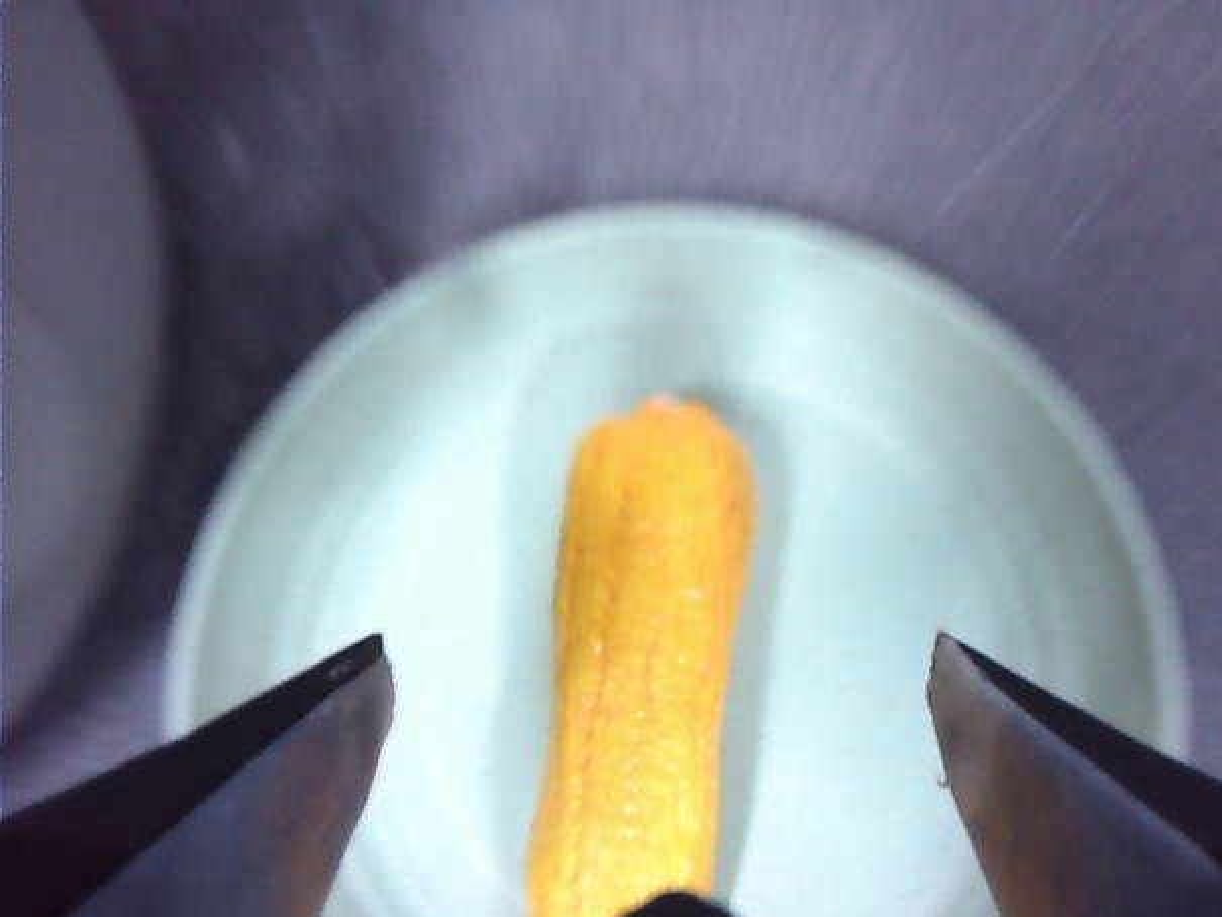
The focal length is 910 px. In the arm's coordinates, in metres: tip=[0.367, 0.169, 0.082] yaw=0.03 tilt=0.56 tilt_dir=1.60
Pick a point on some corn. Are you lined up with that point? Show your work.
Corn: at (649, 665)
Going straight down, the gripper lands at: (659, 658)
Error right in the image ≈ -0.002 m
Error up in the image ≈ -0.002 m
Image right, in the arm's axes = (cos(yaw), sin(yaw)) = (cos(0.03), sin(0.03)) = (1.000, 0.030)
Image up, in the arm's axes = (-sin(yaw), cos(yaw)) = (-0.030, 1.000)
Move = error right · image right + error up · image up = -0.002 · (1.000, 0.030) + (-0.002) · (-0.030, 1.000) = (-0.002, -0.002) m
Target = tip + move = (0.367, 0.169) + (-0.002, -0.002) = (0.365, 0.167) m
Distance to move = √((-0.002)² + (-0.002)²) = 0.003 m
Lined up (within 0.02 m)? 0.003 < 0.02, so yes
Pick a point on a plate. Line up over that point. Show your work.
Plate: at (950, 404)
Going straight down, the gripper lands at: (659, 658)
Error right in the image ≈ 0.064 m
Error up in the image ≈ 0.055 m
Image right, in the arm's axes = (cos(yaw), sin(yaw)) = (cos(0.03), sin(0.03)) = (1.000, 0.030)
Image up, in the arm's axes = (-sin(yaw), cos(yaw)) = (-0.030, 1.000)
Move = error right · image right + error up · image up = 0.064 · (1.000, 0.030) + 0.055 · (-0.030, 1.000) = (0.062, 0.057) m
Target = tip + move = (0.367, 0.169) + (0.062, 0.057) = (0.429, 0.226) m
Distance to move = √(0.062² + 0.057²) = 0.084 m
Lined up before moving (within 0.02 m)? 0.084 ≥ 0.02, so no
